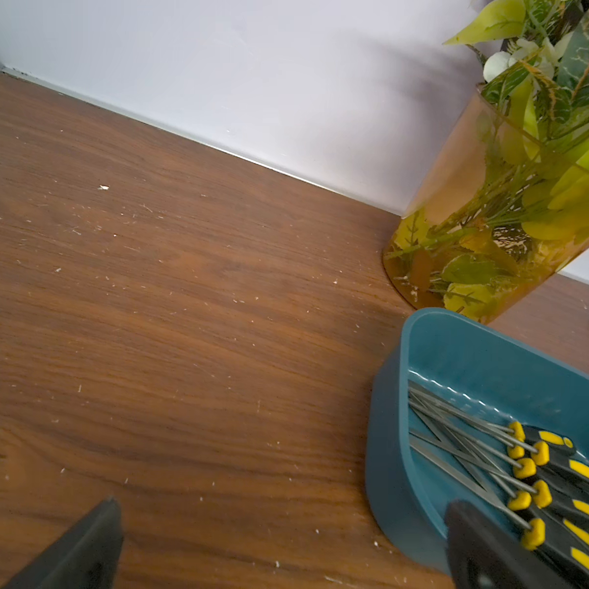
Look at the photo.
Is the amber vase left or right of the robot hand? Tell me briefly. Right, as far as I can tell.
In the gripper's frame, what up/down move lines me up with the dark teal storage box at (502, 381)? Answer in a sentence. Move 8.3 cm down.
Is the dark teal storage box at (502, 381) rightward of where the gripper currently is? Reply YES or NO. YES.
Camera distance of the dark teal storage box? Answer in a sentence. That's 28.0 cm.
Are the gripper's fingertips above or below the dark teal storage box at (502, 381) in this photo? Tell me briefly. In the photo, the gripper's fingertips are below the dark teal storage box at (502, 381).
